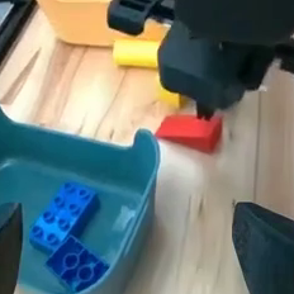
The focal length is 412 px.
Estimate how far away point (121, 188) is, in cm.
38.2
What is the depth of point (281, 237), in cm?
8.3
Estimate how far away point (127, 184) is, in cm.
37.6
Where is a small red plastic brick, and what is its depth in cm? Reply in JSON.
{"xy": [190, 129], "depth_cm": 39.5}
